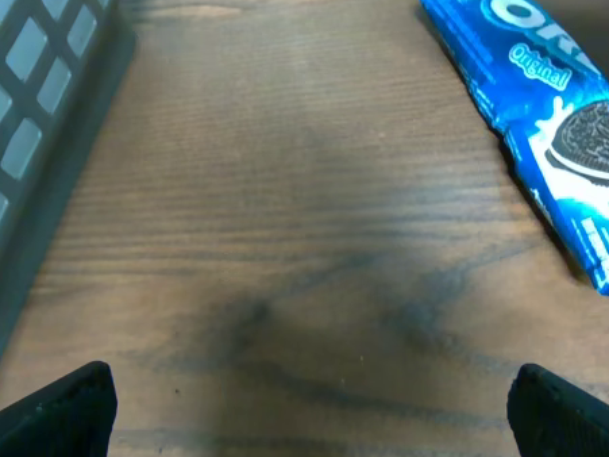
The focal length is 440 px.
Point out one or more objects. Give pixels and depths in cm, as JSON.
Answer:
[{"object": "Oreo pack", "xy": [562, 123], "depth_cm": 18.8}]

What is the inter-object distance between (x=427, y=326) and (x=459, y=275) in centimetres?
2.8

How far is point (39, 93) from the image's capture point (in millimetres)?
194

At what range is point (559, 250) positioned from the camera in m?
0.20

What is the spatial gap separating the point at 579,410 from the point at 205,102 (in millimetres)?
237

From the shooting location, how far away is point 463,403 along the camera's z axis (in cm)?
17.5

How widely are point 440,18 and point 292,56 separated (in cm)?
8.6

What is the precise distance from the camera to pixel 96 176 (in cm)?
24.4

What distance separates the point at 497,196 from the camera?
209 mm

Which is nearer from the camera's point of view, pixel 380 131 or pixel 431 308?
pixel 431 308

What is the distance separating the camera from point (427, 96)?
239 mm

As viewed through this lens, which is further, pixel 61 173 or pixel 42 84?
pixel 61 173

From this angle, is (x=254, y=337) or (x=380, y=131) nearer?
(x=254, y=337)

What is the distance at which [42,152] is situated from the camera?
7.91 inches

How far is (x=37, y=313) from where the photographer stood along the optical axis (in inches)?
8.45

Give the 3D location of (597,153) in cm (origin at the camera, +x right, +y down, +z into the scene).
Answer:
(12.0, -3.1, 17.7)

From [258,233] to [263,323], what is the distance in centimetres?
4.5

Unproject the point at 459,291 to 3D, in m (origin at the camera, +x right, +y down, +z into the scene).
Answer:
(0.069, 0.028, 0.194)
